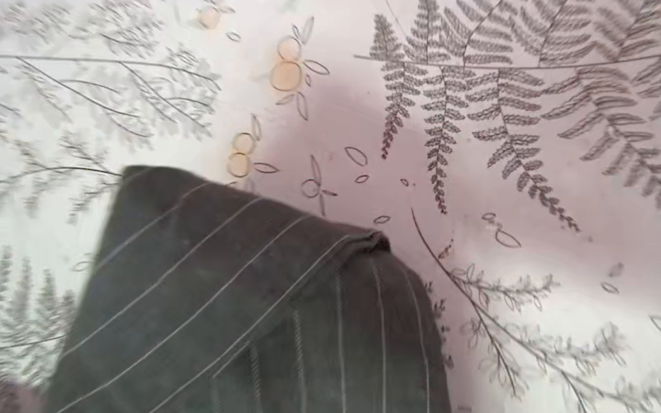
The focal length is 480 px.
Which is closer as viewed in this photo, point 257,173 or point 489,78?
point 489,78

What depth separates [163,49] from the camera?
210mm

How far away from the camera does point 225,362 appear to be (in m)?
0.134

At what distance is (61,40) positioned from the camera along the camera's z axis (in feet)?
0.764

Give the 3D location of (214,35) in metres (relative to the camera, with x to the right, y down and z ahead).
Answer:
(-0.045, -0.065, 0.200)

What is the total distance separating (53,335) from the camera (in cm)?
22.8

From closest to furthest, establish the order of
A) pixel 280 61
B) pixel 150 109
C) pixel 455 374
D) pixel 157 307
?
pixel 157 307 → pixel 455 374 → pixel 280 61 → pixel 150 109

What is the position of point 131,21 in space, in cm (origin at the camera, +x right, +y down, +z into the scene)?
(-8.2, -7.4, 21.7)

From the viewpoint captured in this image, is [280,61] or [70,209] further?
[70,209]

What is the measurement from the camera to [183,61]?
0.676 ft

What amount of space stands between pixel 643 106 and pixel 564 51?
30 millimetres

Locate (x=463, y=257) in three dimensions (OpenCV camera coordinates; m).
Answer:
(0.045, 0.016, 0.157)

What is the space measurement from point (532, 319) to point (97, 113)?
19.3 cm

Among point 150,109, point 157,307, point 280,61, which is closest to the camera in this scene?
point 157,307

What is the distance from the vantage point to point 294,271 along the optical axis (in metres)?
0.133

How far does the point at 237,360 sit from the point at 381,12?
11.9cm

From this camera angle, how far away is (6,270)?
9.45 inches

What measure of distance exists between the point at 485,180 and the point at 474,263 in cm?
2.6

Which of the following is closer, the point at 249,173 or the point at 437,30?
the point at 437,30

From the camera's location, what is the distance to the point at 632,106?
5.35 inches

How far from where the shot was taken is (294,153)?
0.603 ft

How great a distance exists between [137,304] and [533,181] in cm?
12.0

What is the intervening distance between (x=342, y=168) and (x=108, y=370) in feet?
0.293
